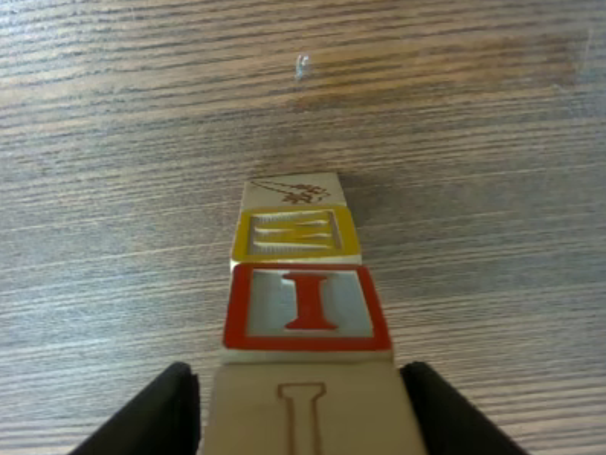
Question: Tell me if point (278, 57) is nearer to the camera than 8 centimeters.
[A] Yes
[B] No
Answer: [B]

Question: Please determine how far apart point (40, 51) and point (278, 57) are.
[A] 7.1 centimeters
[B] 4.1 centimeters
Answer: [A]

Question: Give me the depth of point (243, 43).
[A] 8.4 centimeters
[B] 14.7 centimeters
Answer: [B]

